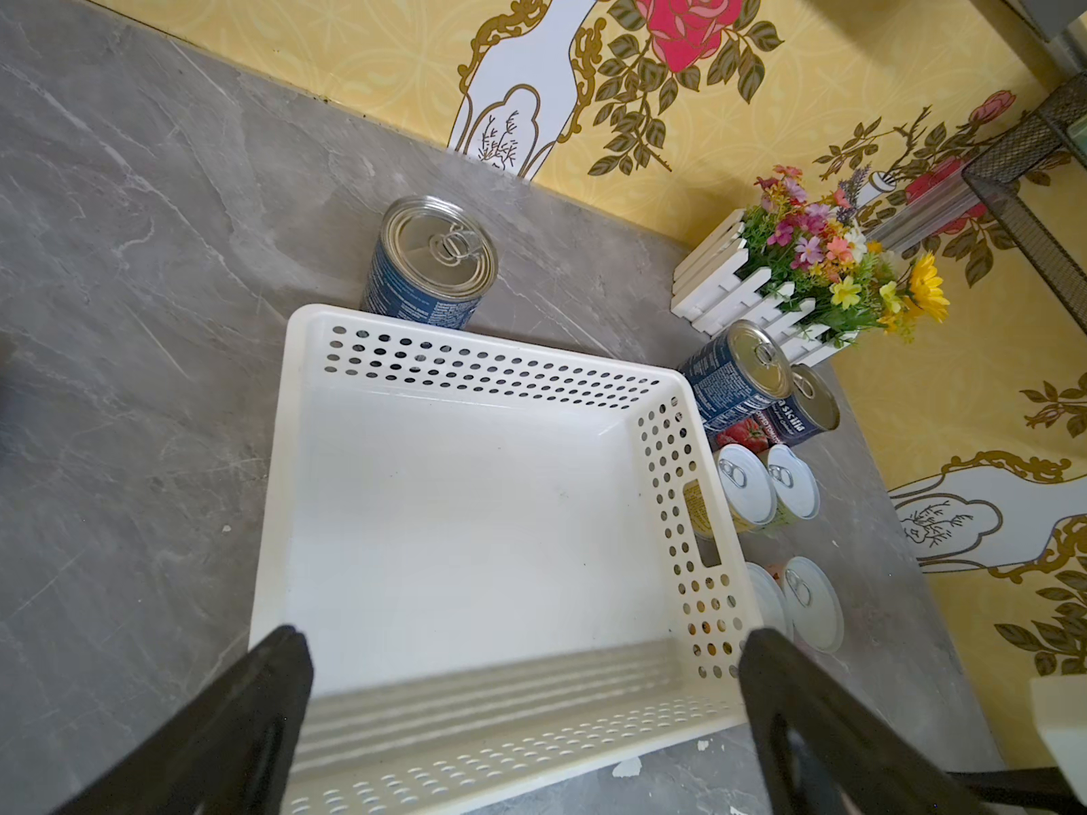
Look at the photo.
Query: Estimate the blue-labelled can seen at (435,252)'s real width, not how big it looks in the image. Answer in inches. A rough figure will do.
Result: That'd be about 3 inches.
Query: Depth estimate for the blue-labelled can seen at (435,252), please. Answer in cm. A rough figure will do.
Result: 32 centimetres, roughly.
